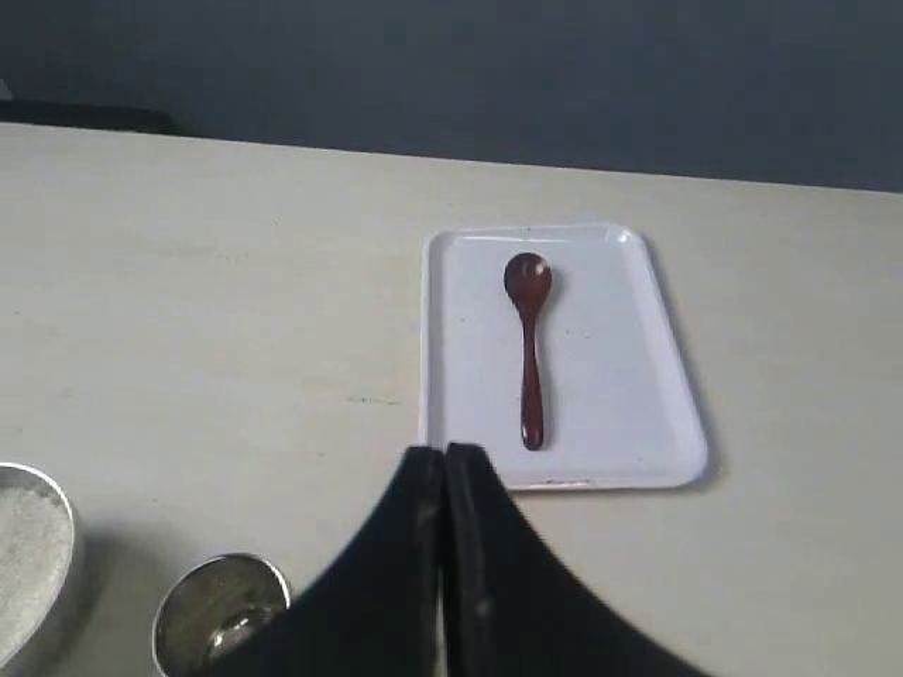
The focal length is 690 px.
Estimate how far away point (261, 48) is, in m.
0.95
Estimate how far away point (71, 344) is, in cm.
57.1
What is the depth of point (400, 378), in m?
0.53
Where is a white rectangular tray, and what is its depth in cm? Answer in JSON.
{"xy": [622, 419], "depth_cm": 49.7}
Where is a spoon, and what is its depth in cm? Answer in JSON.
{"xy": [528, 274], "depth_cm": 58.0}
